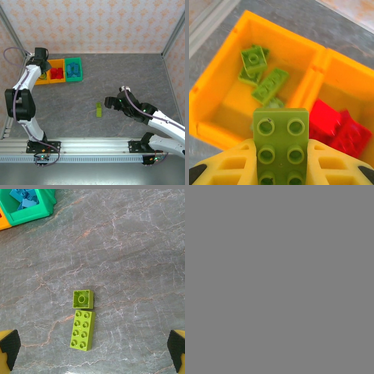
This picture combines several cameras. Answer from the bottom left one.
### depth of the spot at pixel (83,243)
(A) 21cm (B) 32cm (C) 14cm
B

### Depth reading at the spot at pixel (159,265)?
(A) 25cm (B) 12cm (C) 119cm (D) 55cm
A

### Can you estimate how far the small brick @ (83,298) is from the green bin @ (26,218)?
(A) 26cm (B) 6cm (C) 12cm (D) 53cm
A

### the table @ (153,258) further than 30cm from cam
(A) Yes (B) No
B

